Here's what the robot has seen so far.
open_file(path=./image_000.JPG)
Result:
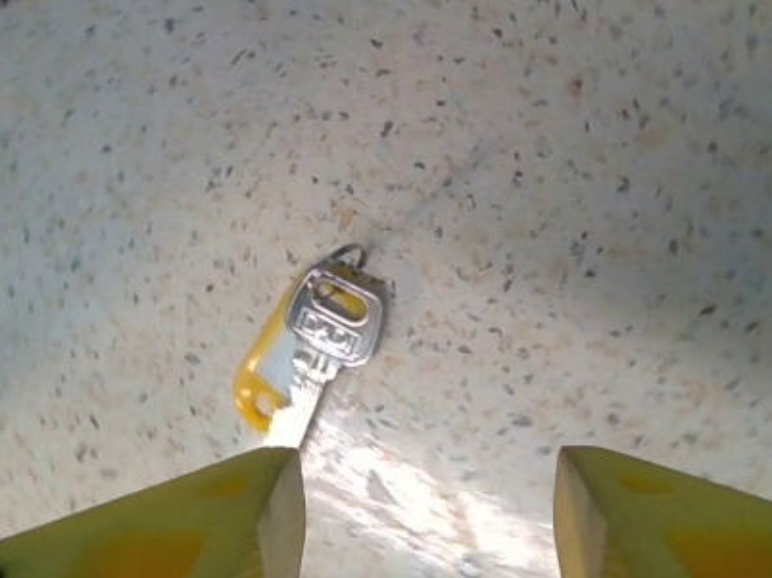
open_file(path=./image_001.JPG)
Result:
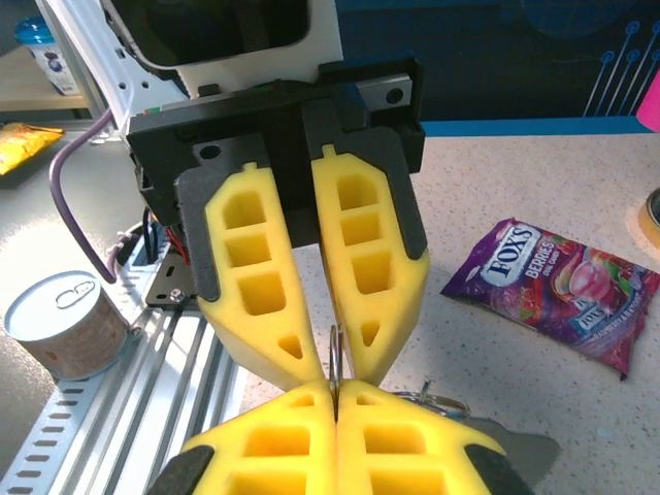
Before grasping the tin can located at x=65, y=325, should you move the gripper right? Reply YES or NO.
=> NO
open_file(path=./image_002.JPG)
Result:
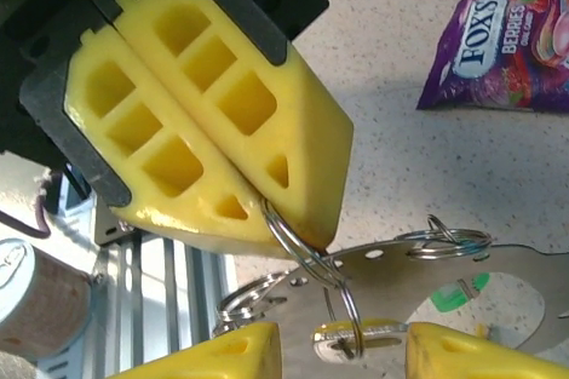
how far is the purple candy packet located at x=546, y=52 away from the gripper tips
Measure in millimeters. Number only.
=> 338
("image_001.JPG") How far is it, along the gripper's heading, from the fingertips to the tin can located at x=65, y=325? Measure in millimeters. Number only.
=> 187
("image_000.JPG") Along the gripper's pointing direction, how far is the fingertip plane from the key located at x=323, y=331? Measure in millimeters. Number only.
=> 86
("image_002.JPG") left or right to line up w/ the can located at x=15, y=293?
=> left
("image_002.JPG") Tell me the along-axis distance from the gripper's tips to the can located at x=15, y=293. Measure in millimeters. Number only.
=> 180
